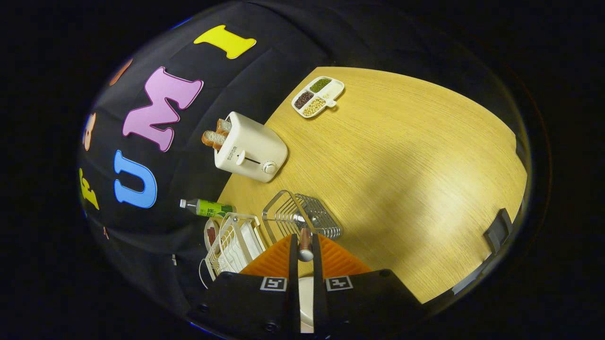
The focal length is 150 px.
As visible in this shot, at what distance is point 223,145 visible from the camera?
30.6 centimetres

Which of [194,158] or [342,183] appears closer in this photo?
[342,183]

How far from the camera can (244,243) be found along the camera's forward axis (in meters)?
0.30

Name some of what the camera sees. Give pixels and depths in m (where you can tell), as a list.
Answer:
- divided tray (317, 97): 0.371 m
- table (401, 155): 0.209 m
- basket (302, 218)
- toaster (250, 153): 0.315 m
- dish rack (231, 243): 0.443 m
- clear plastic bottle (208, 208)

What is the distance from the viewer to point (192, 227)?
75.0 cm

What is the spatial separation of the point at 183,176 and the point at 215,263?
0.47m

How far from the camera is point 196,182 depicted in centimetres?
61.4

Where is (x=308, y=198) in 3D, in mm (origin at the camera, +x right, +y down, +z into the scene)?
(3, 46, 276)

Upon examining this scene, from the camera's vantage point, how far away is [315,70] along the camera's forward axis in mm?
469

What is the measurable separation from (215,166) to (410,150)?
28.51 inches

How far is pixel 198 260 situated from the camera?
76.5 centimetres

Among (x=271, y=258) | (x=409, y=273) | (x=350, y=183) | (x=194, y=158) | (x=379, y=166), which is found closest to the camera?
(x=271, y=258)

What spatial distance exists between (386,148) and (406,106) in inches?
4.51

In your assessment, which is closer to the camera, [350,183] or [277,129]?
[350,183]

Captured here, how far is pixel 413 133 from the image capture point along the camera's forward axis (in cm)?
20.3

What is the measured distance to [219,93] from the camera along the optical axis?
45.0 cm

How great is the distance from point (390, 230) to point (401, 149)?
145 mm

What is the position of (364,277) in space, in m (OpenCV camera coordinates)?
(0.032, 0.065, 0.063)
